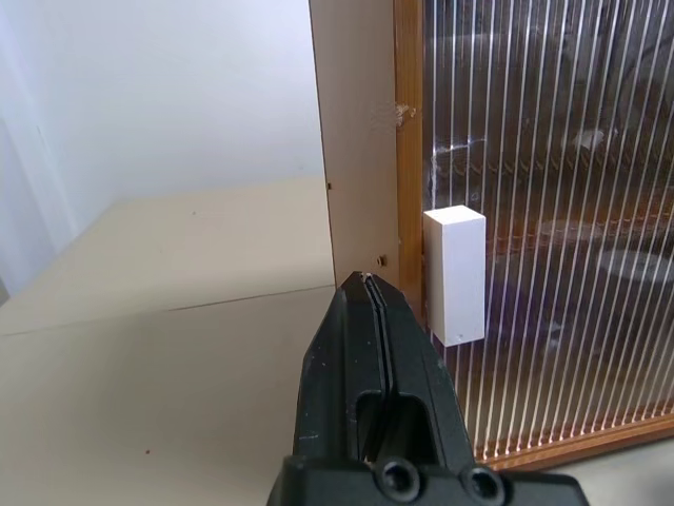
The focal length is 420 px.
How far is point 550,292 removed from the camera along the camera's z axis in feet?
0.511

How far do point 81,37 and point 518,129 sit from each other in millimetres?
660

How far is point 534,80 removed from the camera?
0.408 ft

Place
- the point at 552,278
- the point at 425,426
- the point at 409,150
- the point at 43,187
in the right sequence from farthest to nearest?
the point at 43,187 → the point at 552,278 → the point at 409,150 → the point at 425,426

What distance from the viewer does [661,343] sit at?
18.1cm

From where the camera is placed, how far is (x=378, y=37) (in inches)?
4.70

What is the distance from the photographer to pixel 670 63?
0.131 metres

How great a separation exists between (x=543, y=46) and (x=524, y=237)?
0.198 feet

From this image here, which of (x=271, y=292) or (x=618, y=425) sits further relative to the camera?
(x=271, y=292)

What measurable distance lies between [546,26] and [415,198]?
63mm

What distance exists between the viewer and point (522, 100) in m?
0.125

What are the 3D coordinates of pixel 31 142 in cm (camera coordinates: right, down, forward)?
(-45.2, -16.6, 60.6)

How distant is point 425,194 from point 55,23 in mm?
670

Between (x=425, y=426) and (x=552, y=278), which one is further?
(x=552, y=278)

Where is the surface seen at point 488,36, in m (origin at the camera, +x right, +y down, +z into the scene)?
(0.042, -0.061, 0.114)

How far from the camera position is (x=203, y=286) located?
38.6 cm

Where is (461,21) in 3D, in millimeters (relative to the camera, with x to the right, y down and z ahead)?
(33, -62, 110)

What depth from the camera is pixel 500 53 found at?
0.118m

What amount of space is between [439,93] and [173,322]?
29.9 centimetres

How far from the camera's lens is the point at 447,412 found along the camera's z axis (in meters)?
0.066

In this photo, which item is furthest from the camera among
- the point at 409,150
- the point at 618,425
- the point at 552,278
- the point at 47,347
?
the point at 47,347

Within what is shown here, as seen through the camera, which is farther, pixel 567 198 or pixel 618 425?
pixel 618 425

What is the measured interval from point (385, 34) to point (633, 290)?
0.138 metres
